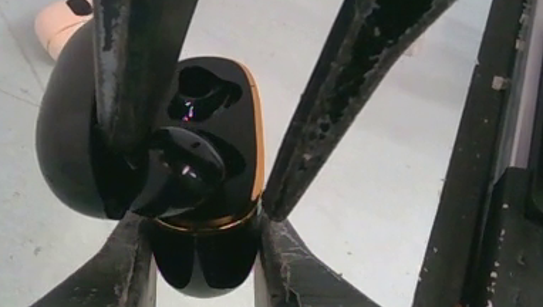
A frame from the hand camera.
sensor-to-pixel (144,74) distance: 9.3 cm
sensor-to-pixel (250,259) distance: 11.7 cm
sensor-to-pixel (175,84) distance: 13.1 cm
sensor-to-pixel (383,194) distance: 33.9 cm
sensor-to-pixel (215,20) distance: 39.8 cm
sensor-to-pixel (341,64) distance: 8.0 cm
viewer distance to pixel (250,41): 39.2 cm
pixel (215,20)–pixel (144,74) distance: 31.4 cm
